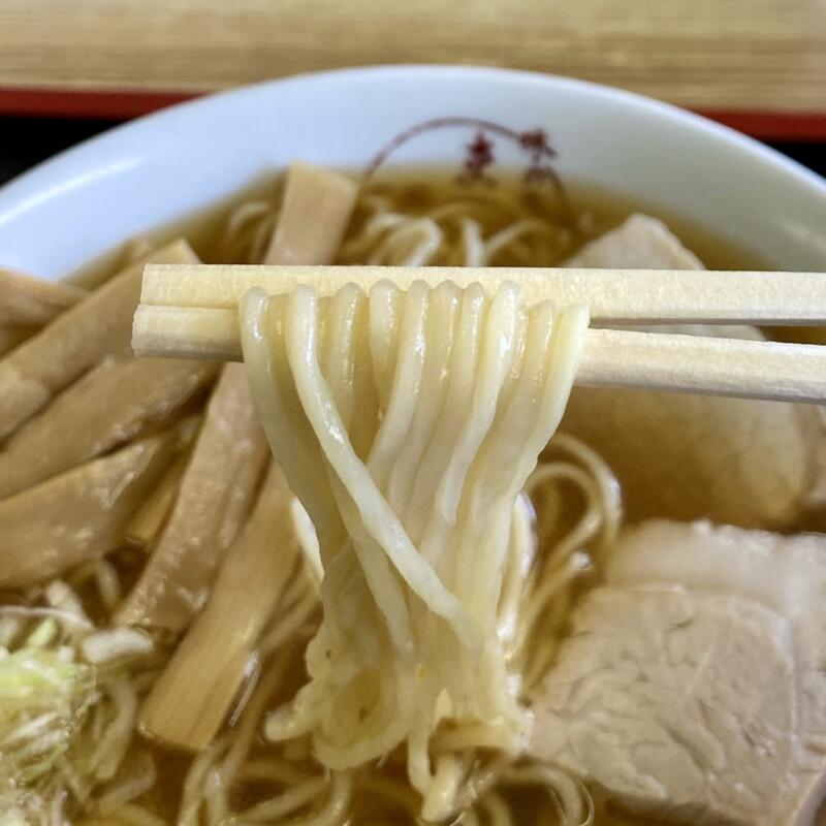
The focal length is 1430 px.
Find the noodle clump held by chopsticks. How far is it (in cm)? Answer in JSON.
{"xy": [411, 506], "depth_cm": 22.0}
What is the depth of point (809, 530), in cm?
27.5
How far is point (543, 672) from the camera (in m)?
0.269
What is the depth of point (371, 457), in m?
0.213
